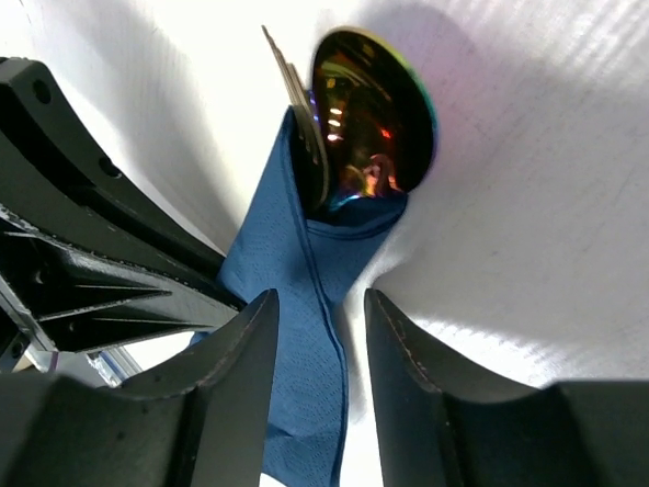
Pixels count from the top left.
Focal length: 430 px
camera to the utensils located at 372,109 distance pls
Use centimetres. Answer in JSON.
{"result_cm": 11.6}
How far off is the surface at 241,314 from whoever took this picture (centimetres)? Answer in JSON.
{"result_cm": 11.8}
Along the viewing direction, how far away is the surface at 316,57 (centimetres)? Answer in JSON.
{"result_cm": 12.2}
Which lies at the greater depth: the surface at 257,432 or the surface at 431,430? Answer in JSON.
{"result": "surface at 257,432"}
For my depth test, please say which of the surface at 100,193 and the surface at 480,135 is the farther object. Answer in JSON.
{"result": "surface at 100,193"}
distance camera the surface at 340,187
Use centimetres. Answer in JSON.
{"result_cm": 13.1}
